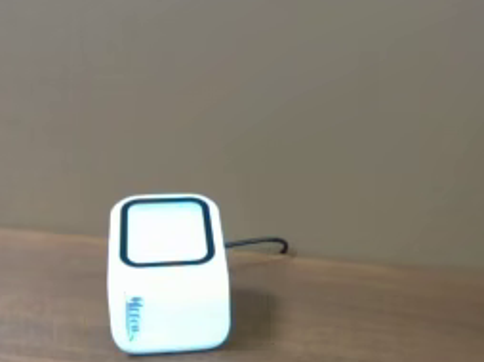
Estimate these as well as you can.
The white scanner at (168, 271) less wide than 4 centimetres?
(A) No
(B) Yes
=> (A)
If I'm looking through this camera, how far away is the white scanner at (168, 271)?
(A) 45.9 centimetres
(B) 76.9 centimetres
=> (A)
